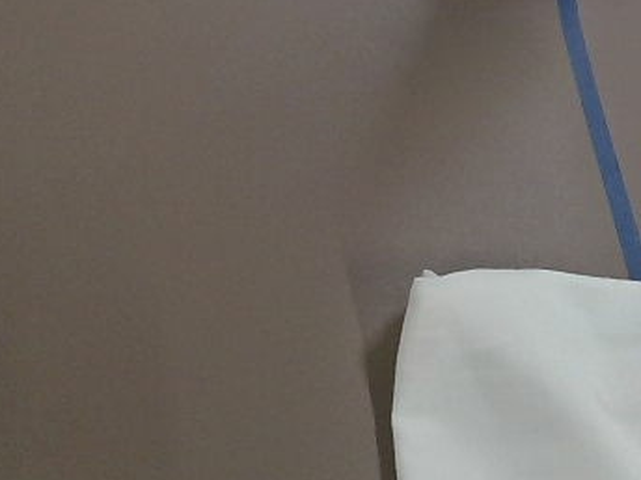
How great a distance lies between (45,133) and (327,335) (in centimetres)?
13.9

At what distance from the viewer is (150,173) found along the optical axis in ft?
1.15

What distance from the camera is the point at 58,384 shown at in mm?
308

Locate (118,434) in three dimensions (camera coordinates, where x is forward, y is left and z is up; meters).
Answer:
(0.303, 0.070, -0.068)

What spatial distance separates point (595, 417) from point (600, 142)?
0.429 feet

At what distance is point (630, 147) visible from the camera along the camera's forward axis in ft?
1.29

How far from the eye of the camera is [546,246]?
36.4 cm

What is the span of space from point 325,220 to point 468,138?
79 mm

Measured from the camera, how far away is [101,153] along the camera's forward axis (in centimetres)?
34.9

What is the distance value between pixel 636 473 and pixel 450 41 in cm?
20.5

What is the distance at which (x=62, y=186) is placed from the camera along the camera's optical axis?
1.116ft

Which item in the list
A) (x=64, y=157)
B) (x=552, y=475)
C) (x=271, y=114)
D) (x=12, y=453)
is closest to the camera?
(x=12, y=453)

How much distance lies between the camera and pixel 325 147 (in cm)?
36.7

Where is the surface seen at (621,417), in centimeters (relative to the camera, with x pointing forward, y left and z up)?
(33.4, -11.7, -6.9)

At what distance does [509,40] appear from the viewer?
16.06 inches

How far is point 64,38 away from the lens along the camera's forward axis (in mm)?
370

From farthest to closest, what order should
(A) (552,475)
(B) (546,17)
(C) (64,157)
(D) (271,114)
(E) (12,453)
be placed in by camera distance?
(B) (546,17)
(D) (271,114)
(C) (64,157)
(A) (552,475)
(E) (12,453)

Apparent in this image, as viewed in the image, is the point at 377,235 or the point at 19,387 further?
the point at 377,235

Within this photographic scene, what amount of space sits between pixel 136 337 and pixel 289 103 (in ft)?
0.40

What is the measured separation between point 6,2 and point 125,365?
17.1cm

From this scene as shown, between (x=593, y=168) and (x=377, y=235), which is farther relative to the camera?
(x=593, y=168)

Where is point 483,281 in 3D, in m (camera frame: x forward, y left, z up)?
(0.333, -0.063, -0.016)

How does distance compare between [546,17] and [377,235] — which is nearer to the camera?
[377,235]
